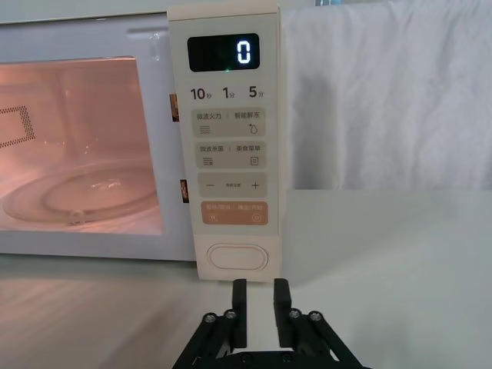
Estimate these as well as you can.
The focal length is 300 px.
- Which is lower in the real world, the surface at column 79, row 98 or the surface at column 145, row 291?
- the surface at column 145, row 291
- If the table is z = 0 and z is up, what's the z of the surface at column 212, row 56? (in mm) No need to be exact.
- 216 millimetres
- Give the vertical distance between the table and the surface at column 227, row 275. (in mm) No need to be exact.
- 19 millimetres
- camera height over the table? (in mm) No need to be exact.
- 213 millimetres
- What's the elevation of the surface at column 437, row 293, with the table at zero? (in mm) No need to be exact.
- 0 millimetres
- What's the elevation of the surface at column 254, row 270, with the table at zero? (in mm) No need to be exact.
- 27 millimetres
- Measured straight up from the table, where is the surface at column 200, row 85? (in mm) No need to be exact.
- 196 millimetres
